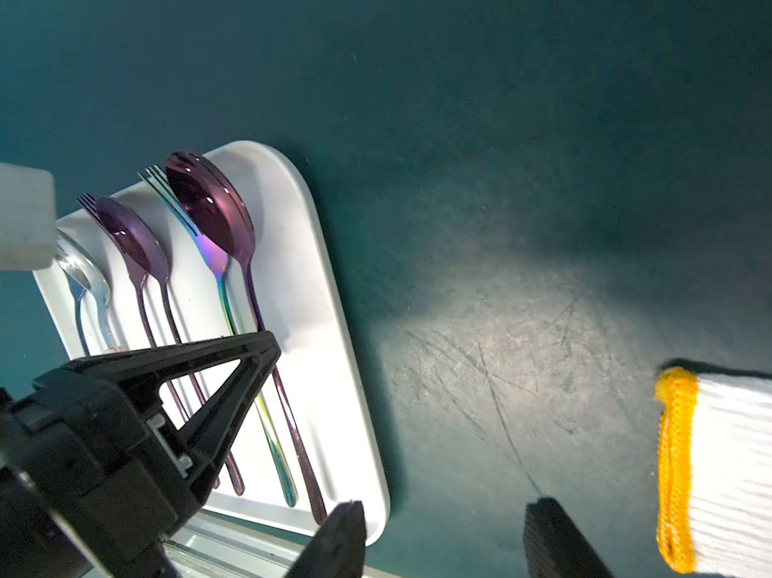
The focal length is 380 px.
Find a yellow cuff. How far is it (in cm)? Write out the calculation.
Location: (675, 389)
Endpoints: (673, 569), (677, 368)
Size in the image = √((677 - 673)² + (569 - 368)²) = 201 px
Real size ≈ 7.7 cm
Depth = focal length · real size / size in the image = 380 · 7.7 / 201 = 14.6 cm
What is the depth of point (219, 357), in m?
0.184
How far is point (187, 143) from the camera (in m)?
0.213
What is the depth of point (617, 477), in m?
0.163
